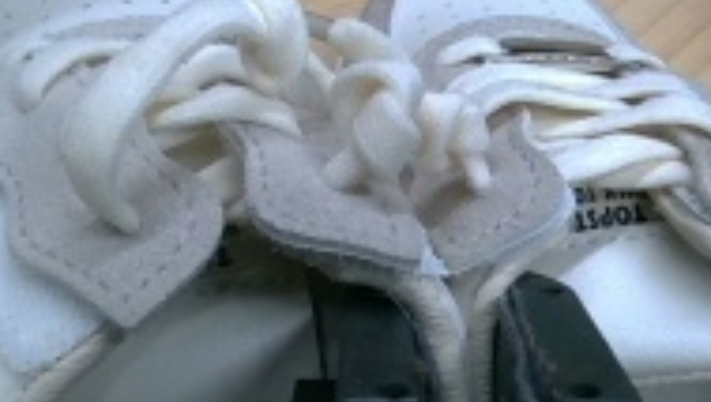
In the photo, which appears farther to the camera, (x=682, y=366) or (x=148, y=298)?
(x=682, y=366)

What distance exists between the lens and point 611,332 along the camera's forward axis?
0.10 m

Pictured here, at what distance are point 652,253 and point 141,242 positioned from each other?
6.7 centimetres

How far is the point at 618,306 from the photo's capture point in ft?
0.34

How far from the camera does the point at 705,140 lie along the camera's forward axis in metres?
0.11

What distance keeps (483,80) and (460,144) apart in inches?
0.82

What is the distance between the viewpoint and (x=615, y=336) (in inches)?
3.97

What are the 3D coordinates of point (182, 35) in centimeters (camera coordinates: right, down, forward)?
(-1.9, -1.8, 9.3)

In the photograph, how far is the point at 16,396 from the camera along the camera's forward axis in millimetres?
78

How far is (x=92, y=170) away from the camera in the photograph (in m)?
0.08

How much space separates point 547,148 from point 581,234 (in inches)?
0.50

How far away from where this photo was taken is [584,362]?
3.16 inches

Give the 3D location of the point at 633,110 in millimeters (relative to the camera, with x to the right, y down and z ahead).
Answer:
(39, -12, 115)

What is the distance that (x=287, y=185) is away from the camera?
0.09 metres

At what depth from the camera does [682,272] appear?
10.9cm

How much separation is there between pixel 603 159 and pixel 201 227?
0.181 feet

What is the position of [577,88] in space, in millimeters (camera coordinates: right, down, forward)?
(32, -16, 119)

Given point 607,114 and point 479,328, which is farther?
point 607,114

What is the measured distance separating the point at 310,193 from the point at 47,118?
3.4cm

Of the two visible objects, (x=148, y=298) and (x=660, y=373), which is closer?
(x=148, y=298)
